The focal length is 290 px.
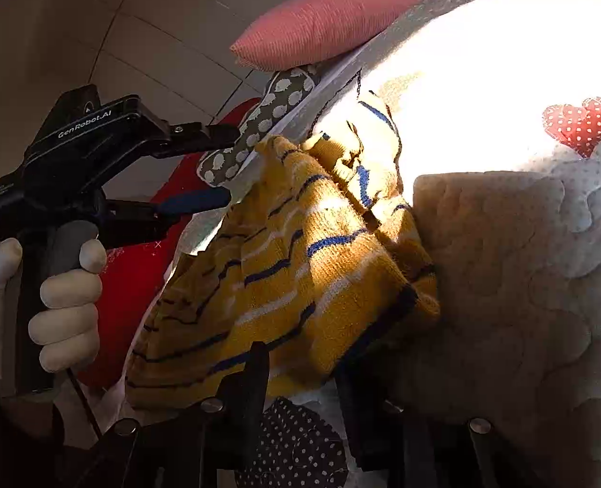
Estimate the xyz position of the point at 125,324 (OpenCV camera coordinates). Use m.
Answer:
(-0.542, 0.236, 0.755)

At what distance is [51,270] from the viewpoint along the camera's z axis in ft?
0.418

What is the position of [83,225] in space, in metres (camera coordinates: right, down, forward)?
(-0.135, -0.015, 0.145)

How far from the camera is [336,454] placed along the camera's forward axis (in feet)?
0.301

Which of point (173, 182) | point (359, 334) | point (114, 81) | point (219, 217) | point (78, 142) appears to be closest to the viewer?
point (359, 334)

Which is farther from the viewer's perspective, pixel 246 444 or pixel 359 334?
pixel 359 334

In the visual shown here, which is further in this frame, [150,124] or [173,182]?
[173,182]

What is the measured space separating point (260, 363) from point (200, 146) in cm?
13.6

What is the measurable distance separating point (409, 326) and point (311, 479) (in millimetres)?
76

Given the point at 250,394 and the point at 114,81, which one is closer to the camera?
the point at 250,394

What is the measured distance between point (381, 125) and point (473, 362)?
0.550 feet

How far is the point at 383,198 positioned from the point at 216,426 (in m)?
0.127

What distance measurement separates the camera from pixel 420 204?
0.468ft

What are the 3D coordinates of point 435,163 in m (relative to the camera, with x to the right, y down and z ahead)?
(0.076, -0.048, 0.149)

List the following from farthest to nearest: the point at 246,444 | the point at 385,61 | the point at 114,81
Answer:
the point at 114,81 → the point at 385,61 → the point at 246,444

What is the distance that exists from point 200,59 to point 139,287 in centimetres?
187.8

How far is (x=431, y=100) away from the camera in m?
0.184

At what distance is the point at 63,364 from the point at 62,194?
10.4 centimetres

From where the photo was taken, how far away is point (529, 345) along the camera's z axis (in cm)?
6.5

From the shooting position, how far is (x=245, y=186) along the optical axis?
1.772 feet

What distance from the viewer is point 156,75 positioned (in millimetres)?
1884

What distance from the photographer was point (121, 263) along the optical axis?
0.770m

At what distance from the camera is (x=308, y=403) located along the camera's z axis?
12.2 centimetres
